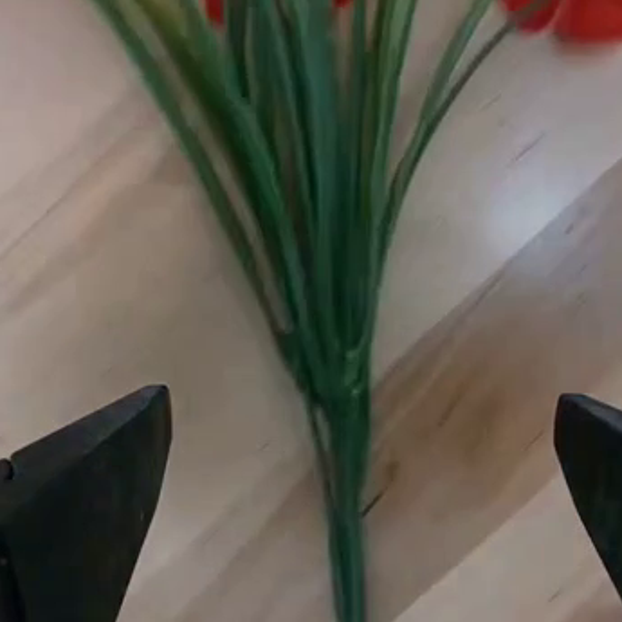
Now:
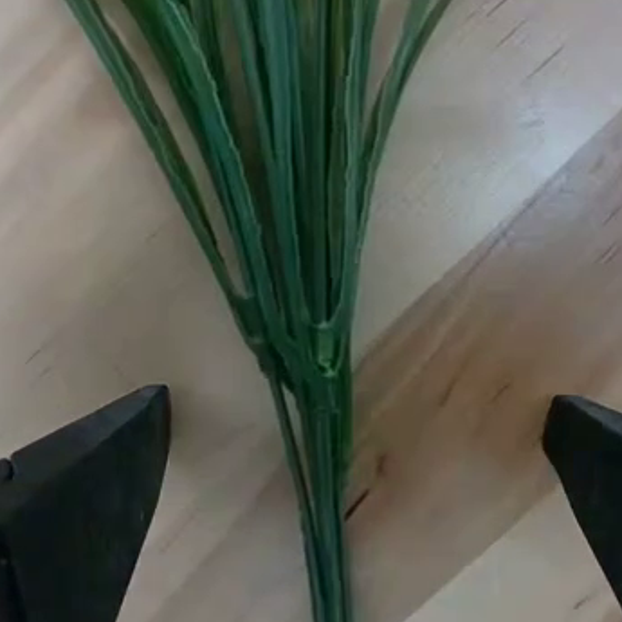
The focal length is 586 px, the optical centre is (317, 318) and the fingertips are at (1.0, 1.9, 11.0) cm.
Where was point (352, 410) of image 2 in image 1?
[370, 425]
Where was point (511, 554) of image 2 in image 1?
[500, 549]
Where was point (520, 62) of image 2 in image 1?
[506, 148]
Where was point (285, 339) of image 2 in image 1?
[319, 365]
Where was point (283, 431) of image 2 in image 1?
[313, 441]
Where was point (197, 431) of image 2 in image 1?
[238, 440]
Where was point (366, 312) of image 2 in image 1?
[383, 345]
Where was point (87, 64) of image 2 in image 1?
[162, 139]
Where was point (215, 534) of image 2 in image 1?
[250, 529]
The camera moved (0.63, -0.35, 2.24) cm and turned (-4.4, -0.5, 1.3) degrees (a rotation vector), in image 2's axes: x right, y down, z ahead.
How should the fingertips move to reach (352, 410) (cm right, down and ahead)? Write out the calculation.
Same point in image 1: (370, 425)
Lens distortion: small
With the camera's turn undone = (370, 425) rotated by (4.4, 0.5, -1.3) degrees = (376, 378)
Parallax in y = 378 - 410 = -32 px
Pixels from centre = 378 - 318 = 60 px
Depth = (focal length · move down - pixels from centre · move ahead) / parallax = (586 · (-0.35) - 60 · 2.24) / (-32) = (-205.1 - 134.4) / (-32) = -339.5 / (-32) = 10.6 cm
Right of the camera = (x - centre x) · depth / focal length = (352 - 317) · 10.6 / 586 = 0.6 cm
Down from the camera = (y - centre y) · depth / focal length = (410 - 318) · 10.6 / 586 = 1.7 cm
From the fingertips = (right, down, depth) - fingertips = (0.6, 1.7, 10.6) - (1.0, 1.9, 11.0) = (-0.4, -0.2, -0.4) cm
Would closing now pinch that exact spot? yes
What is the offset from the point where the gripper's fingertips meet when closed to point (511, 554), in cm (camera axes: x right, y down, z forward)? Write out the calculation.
Same point in image 1: (500, 549)
Lens distortion: small
With the camera's turn undone = (500, 549) rotated by (4.4, 0.5, -1.3) degrees = (505, 495)
Parallax in y = 495 - 554 = -59 px
Pixels from centre = 495 - 318 = 177 px
Depth = (focal length · move down - pixels from centre · move ahead) / parallax = (586 · (-0.35) - 177 · 2.24) / (-59) = (-205.1 - 396.48) / (-59) = -601.58 / (-59) = 10.2 cm
Right of the camera = (x - centre x) · depth / focal length = (511 - 317) · 10.2 / 586 = 3.4 cm
Down from the camera = (y - centre y) · depth / focal length = (554 - 318) · 10.2 / 586 = 4.1 cm
From the fingertips = (right, down, depth) - fingertips = (3.4, 4.1, 10.2) - (1.0, 1.9, 11.0) = (2.4, 2.2, -0.8) cm
Would closing now pinch that exact spot? no
